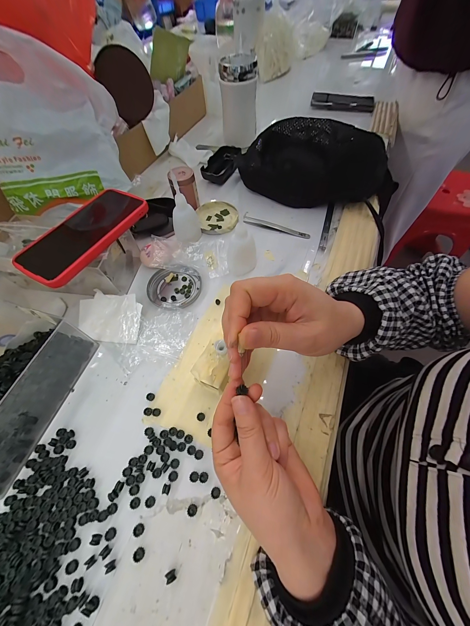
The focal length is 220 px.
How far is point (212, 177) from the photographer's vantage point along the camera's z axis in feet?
1.50

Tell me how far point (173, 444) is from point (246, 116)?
62.2 cm

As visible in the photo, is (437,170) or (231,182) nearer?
(231,182)

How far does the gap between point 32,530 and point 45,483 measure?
0.04m

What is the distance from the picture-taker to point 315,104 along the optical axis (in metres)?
0.62

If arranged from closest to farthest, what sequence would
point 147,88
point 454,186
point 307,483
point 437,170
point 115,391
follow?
point 307,483, point 115,391, point 147,88, point 437,170, point 454,186

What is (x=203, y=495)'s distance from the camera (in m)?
0.22

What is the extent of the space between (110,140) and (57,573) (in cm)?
56.3

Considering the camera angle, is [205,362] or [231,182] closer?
[205,362]

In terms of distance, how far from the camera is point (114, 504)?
0.21 m

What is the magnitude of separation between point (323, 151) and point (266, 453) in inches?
16.62

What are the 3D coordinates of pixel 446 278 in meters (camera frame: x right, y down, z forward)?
(0.255, -0.042, 0.270)

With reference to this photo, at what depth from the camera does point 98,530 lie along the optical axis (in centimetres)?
20.5

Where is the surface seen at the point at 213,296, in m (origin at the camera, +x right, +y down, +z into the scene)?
(-0.031, -0.024, 0.327)

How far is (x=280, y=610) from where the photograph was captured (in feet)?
0.51

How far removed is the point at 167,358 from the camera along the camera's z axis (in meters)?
0.28

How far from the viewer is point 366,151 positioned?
1.143 feet

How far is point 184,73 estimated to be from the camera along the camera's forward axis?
0.53 metres

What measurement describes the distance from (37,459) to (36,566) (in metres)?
0.09

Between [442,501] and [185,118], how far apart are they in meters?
0.98

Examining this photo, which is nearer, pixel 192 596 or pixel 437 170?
pixel 192 596

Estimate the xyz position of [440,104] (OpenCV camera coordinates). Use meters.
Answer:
(0.467, -0.475, 0.509)

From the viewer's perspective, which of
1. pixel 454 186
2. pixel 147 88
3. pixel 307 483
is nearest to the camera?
pixel 307 483
